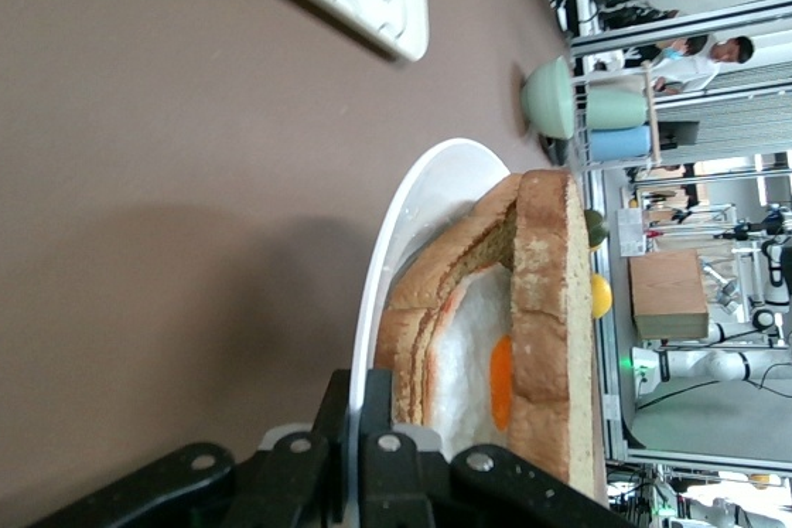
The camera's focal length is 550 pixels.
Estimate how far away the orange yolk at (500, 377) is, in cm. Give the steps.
Real span ≈ 3.1 cm
Opposite edges: (500, 340), (500, 429)
Span in the image = 429 − 340 = 89 px
Depth = focal length × real span / span in the image = 550 × 3.1 / 89 = 19.2 cm
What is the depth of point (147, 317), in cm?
18.7
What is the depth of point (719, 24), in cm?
123.8
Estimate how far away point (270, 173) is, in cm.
25.5
